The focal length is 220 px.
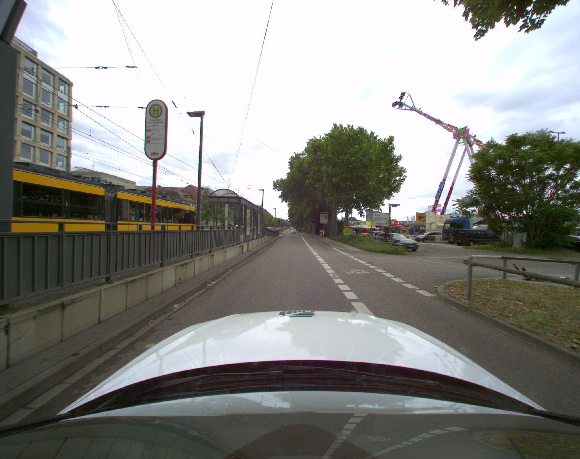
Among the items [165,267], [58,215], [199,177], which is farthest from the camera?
[58,215]

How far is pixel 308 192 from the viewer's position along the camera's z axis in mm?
40918

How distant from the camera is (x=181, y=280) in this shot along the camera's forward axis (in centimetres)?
537

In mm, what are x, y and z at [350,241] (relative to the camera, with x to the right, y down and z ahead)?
(5767, 1299, 22197)

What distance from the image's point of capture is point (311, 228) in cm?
6147

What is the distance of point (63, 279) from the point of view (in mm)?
2799

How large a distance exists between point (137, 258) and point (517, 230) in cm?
2786

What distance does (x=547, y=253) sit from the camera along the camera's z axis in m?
16.4

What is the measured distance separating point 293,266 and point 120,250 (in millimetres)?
5897

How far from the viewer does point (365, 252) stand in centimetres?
1539

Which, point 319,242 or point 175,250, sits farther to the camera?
point 319,242

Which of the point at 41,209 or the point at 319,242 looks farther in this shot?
the point at 319,242

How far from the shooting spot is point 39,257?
2.54 m

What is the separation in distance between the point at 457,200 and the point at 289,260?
19094mm

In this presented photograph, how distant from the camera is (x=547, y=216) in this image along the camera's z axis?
17.9 metres

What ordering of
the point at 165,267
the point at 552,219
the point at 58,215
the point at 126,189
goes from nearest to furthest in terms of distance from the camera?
the point at 165,267, the point at 58,215, the point at 126,189, the point at 552,219

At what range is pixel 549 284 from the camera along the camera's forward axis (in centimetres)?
610

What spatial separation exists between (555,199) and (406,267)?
55.0 feet

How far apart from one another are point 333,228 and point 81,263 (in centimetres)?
3225

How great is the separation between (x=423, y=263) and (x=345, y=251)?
5.27 metres

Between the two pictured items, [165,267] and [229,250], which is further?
[229,250]

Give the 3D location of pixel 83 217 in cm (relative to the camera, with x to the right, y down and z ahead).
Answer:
(-1073, -53, 1105)

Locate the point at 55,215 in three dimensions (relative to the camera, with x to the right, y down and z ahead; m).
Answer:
(-10.71, -0.56, 9.74)
